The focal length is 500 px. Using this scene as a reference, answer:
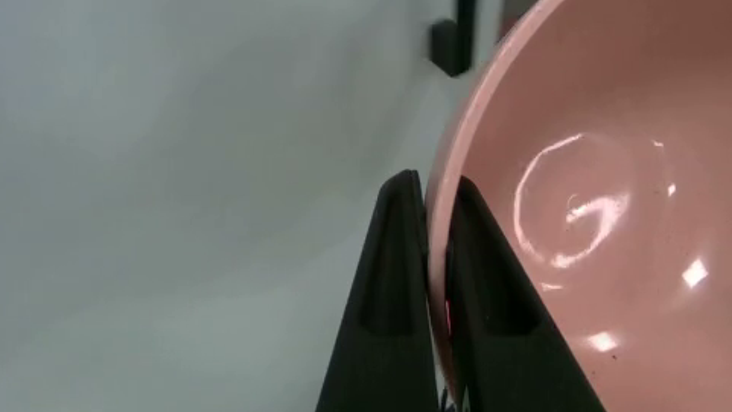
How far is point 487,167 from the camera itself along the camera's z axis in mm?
147

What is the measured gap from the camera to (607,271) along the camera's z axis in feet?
0.55

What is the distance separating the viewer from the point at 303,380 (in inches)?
16.95

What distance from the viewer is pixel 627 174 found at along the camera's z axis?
6.41 inches

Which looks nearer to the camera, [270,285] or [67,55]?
[67,55]

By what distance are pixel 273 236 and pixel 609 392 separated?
0.606 ft

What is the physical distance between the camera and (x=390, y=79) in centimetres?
24.3

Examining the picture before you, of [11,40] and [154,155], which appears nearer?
[11,40]

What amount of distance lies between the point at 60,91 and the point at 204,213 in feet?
0.28

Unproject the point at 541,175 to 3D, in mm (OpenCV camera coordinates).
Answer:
(57, -10, 161)

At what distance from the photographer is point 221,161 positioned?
22.5 cm

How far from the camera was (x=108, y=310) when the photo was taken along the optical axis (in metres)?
0.25

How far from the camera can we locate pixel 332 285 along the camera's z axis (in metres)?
0.35

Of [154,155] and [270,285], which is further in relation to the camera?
[270,285]

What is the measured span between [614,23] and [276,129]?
146mm

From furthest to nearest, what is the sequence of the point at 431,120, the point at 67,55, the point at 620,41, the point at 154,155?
the point at 431,120 → the point at 154,155 → the point at 67,55 → the point at 620,41

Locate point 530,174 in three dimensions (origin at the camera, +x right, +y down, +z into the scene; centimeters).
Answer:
(5.4, -1.0, 16.0)

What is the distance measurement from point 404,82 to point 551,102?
0.375 feet

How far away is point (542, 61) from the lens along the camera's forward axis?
129 mm

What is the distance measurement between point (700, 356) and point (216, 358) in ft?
0.92

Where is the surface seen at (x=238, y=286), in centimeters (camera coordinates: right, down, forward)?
(-7.4, 4.7, 29.2)

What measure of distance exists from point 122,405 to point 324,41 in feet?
0.85

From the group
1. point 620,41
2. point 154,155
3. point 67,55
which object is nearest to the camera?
point 620,41
